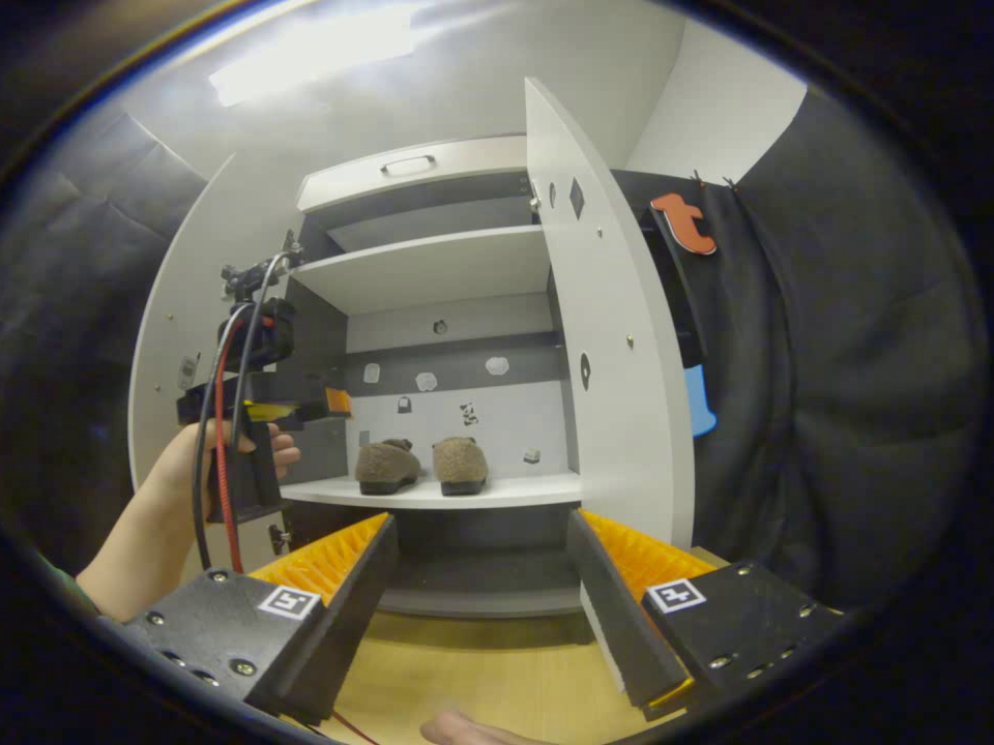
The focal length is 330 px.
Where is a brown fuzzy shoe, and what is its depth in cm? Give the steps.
Pixel: (460, 458)
Endpoints: (434, 468), (485, 463)
Apparent size = sqrt((485 - 434)^2 + (468 - 463)^2) = 51 px
Physical size: about 7.2 cm
Depth = focal length * physical size / apparent size = 330 * 7.2 / 51 = 46.6 cm
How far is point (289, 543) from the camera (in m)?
0.431
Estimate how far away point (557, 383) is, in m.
0.715
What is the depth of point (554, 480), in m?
0.512
